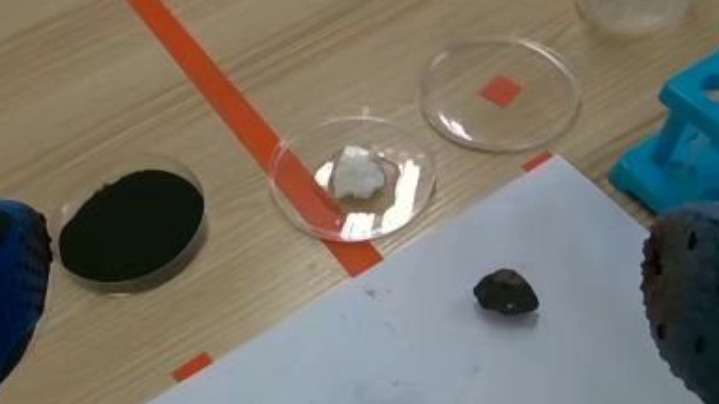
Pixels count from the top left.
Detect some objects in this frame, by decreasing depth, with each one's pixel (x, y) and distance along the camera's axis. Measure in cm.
clear petri dish: [500, 94]; 43.7 cm
clear petri dish: [306, 171]; 42.1 cm
black powder: [135, 225]; 40.8 cm
white chunk: [356, 173]; 39.9 cm
dark brown rock: [506, 292]; 34.1 cm

